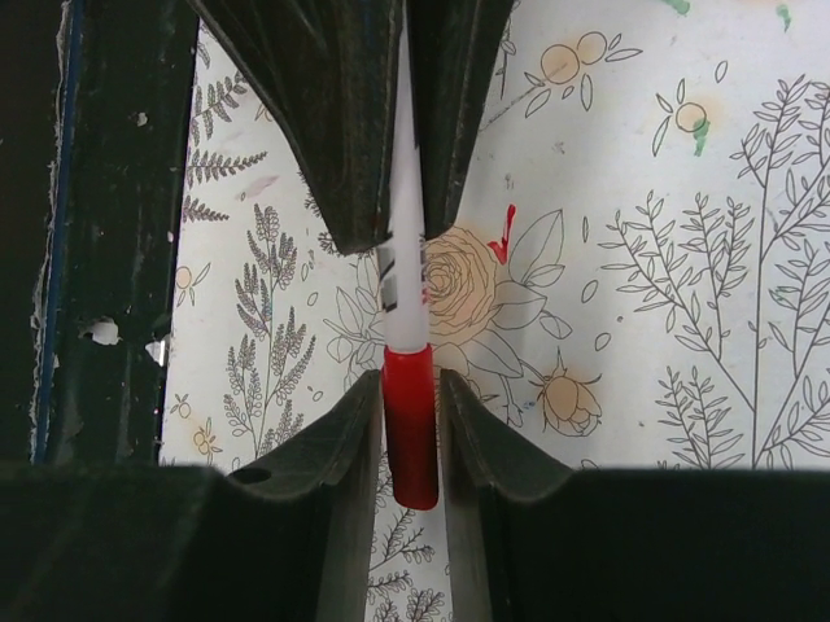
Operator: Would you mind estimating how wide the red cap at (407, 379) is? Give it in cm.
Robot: 1.1
